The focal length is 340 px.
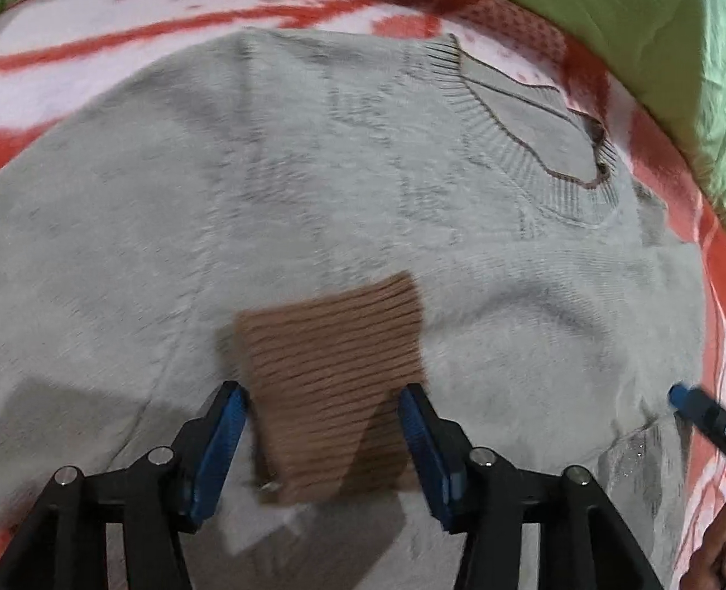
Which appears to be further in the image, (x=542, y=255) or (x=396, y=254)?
(x=542, y=255)

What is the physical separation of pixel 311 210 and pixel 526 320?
110 mm

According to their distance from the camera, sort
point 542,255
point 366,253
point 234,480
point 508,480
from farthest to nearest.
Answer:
point 542,255 > point 366,253 > point 234,480 > point 508,480

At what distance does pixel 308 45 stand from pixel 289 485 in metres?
0.180

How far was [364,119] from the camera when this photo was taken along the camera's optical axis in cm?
13.5

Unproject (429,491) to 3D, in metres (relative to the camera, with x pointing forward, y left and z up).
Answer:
(0.078, -0.019, -0.051)

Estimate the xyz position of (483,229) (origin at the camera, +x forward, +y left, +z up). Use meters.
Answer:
(0.151, -0.056, 0.030)

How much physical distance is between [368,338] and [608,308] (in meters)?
0.170

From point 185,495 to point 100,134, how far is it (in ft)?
0.448

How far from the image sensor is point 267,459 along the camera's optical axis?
0.106 metres

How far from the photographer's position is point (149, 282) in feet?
0.354

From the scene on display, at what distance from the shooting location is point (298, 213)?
0.123 meters

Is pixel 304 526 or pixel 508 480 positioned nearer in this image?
pixel 508 480

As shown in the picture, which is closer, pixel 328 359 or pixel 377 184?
pixel 328 359

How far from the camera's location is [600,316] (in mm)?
177

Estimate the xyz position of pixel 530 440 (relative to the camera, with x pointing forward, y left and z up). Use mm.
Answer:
(143, -83, -69)

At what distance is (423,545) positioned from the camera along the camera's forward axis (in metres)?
0.116

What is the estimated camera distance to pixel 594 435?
162 millimetres

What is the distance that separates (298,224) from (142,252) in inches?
2.37

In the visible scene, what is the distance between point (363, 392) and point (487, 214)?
10.0cm

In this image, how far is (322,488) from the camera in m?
0.107

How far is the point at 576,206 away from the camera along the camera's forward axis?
0.588ft

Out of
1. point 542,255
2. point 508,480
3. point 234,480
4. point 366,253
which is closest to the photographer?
point 508,480
